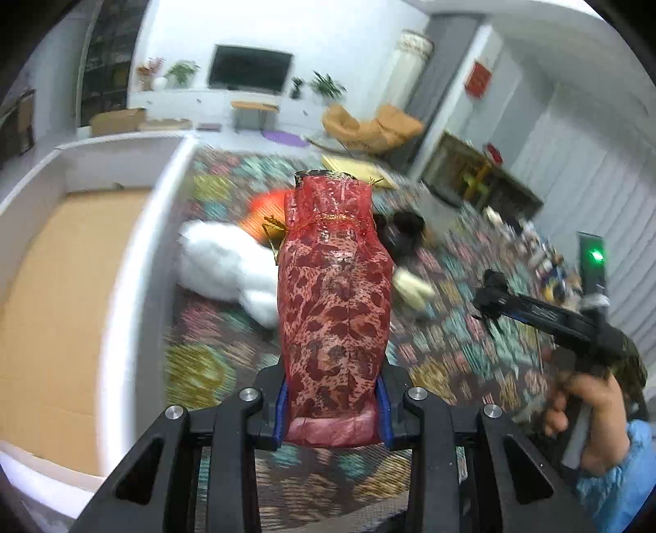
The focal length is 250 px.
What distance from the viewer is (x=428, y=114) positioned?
220.0cm

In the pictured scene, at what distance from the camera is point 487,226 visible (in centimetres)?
86.3

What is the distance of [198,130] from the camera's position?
1961mm

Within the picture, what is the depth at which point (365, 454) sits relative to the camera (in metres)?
0.210

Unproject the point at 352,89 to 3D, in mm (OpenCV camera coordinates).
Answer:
(254, -2311, 2391)

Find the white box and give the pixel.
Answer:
(135, 263)

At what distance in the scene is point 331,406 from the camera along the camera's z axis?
0.262ft

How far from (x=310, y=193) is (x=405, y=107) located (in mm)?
3186

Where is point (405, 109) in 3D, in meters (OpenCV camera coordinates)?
(0.880, -2.049, 2.410)

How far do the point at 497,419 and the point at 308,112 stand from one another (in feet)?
10.242

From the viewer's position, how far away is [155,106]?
1.765m

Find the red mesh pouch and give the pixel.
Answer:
(333, 295)

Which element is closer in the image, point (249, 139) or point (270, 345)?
point (270, 345)

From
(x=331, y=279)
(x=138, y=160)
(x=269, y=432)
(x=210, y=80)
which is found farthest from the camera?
(x=210, y=80)

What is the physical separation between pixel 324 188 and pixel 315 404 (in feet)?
0.289

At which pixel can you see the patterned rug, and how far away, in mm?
(443, 349), 344 mm

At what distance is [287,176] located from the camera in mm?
551

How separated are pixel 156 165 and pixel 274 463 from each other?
490 mm

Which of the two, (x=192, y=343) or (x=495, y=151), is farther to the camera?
(x=495, y=151)

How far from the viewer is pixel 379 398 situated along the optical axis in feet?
0.266
